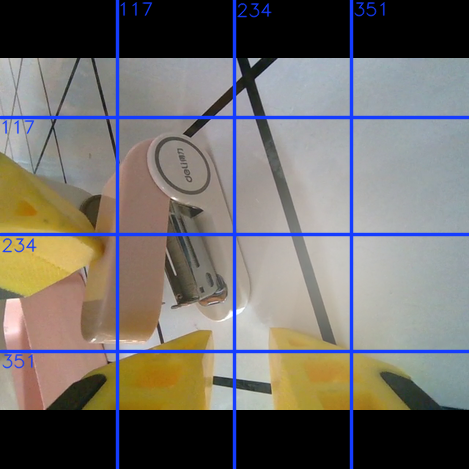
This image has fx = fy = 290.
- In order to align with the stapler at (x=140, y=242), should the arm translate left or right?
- left
